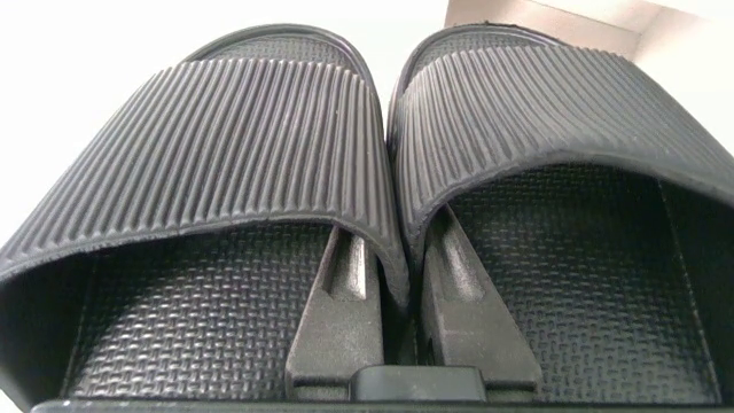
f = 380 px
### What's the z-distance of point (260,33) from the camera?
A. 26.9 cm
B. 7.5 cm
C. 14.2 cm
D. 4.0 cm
C

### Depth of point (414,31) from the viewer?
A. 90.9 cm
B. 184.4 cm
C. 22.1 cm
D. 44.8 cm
D

